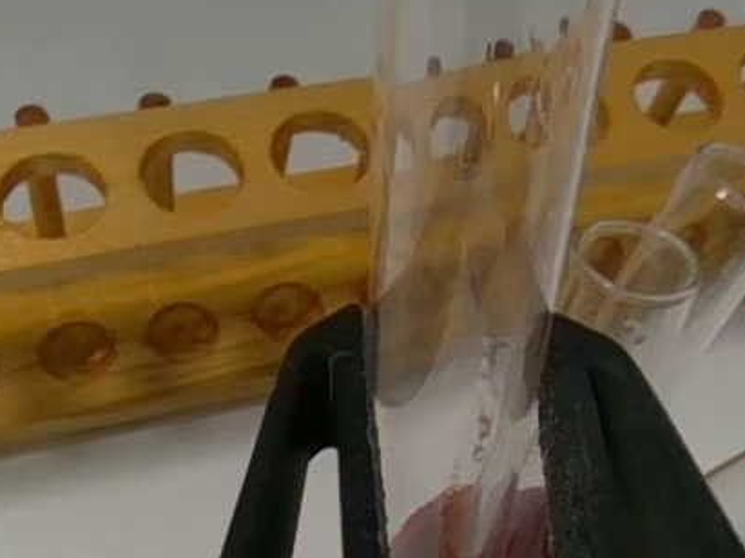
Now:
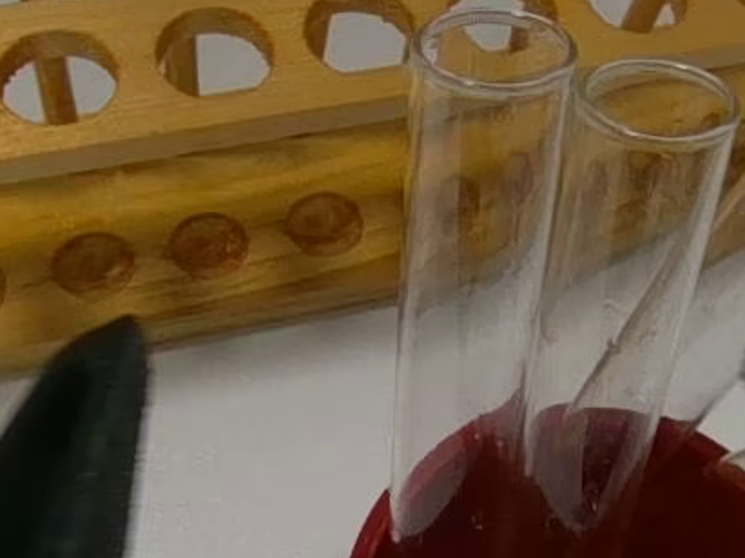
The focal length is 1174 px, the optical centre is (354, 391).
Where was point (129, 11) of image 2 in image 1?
[115, 136]
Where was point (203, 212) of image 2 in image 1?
[178, 302]
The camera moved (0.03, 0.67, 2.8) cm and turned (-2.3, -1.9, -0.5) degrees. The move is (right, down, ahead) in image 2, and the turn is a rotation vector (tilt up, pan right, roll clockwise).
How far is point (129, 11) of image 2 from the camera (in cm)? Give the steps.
Same point in image 1: (115, 136)
Lens distortion: small
Corrected for the turn = (115, 136) rotated by (2.3, 1.9, 0.5) degrees = (156, 86)
Disparity in y = 86 - 11 = 75 px
Pixels from centre = 86 - 391 = -305 px
Depth = (focal length * move down - pixels from centre * move ahead) / disparity = (1174 * 0.67 - (-305) * 2.8) / 75 = (786.58 - (-854)) / 75 = 1640.58 / 75 = 21.9 cm
